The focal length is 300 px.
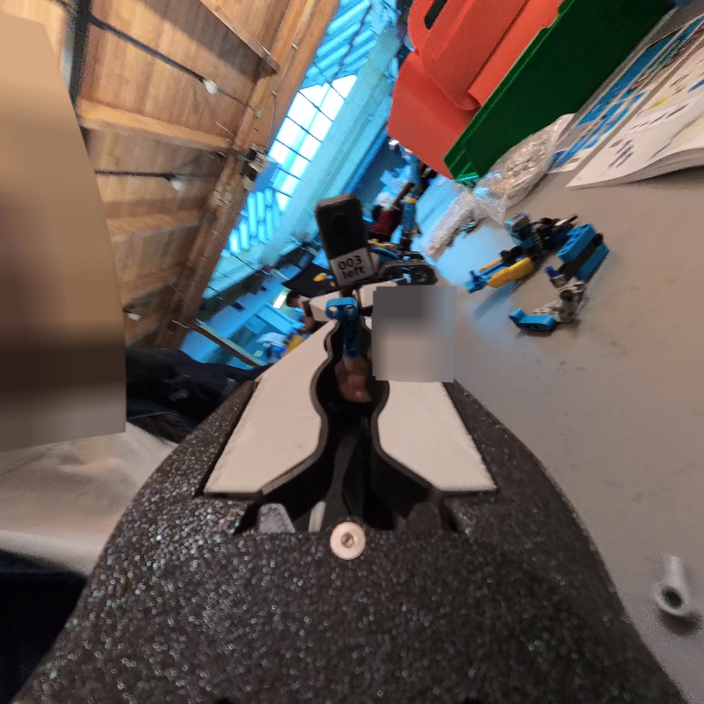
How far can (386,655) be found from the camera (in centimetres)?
4.0

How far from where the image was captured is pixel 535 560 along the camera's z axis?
0.172ft

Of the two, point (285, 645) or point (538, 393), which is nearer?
point (285, 645)

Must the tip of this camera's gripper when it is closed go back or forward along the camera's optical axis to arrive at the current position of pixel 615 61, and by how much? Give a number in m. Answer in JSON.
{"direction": "forward", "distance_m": 0.244}

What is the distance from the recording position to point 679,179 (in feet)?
0.624

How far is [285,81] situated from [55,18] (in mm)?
2898

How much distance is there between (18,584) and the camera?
201mm

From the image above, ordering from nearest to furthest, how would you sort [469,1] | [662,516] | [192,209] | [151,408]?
1. [662,516]
2. [151,408]
3. [469,1]
4. [192,209]

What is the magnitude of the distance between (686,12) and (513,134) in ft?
0.587

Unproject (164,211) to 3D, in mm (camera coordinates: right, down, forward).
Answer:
(-2702, -2030, 4263)

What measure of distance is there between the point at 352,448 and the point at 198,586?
0.909 ft

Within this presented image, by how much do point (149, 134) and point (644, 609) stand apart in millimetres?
4320

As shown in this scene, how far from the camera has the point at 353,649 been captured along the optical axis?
0.132 ft

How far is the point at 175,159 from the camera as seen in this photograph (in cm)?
384.7

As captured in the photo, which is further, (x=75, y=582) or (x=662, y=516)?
(x=75, y=582)

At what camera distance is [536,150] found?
35.4 centimetres

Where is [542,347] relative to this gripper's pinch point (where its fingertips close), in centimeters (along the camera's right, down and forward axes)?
(13.0, 1.2, 4.9)

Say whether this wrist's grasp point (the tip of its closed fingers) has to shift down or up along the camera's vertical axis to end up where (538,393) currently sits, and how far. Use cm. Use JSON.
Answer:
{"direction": "down", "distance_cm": 4.0}

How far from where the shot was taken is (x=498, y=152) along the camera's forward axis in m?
0.454

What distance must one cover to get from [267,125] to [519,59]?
5.160 meters

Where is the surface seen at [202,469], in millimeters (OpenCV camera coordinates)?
(-34, 27, 68)

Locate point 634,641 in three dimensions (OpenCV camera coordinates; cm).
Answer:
(4.1, 4.3, 4.3)

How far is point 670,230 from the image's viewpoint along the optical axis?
172mm

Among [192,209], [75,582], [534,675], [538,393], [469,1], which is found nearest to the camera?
[534,675]

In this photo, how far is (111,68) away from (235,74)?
1.757 m

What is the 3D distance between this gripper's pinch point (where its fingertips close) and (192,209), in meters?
5.751

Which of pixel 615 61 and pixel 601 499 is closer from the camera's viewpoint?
pixel 601 499
